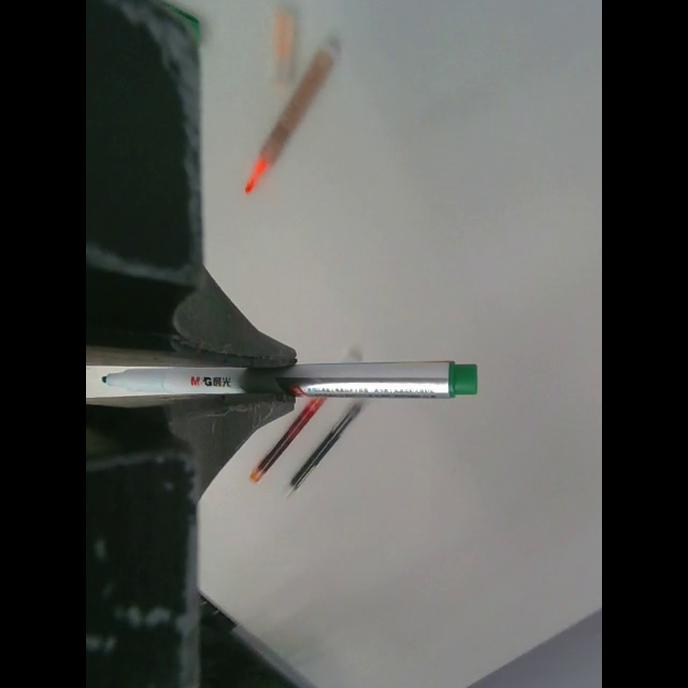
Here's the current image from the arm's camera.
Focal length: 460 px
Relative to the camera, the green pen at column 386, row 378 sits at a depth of 13 centimeters.
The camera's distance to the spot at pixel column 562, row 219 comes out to 39 centimeters.
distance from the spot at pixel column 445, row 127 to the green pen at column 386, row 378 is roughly 28 centimeters
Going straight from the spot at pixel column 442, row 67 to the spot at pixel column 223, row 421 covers 34 centimeters.
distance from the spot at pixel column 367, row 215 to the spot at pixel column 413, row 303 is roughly 8 centimeters
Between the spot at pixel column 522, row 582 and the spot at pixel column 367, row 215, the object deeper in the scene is the spot at pixel column 522, row 582.
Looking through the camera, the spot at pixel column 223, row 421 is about 8 centimeters away.
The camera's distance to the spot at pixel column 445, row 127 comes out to 35 centimeters.
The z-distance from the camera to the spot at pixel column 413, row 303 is 39 centimeters.
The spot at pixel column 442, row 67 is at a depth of 34 centimeters.
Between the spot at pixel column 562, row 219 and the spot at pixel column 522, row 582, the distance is 41 centimeters.
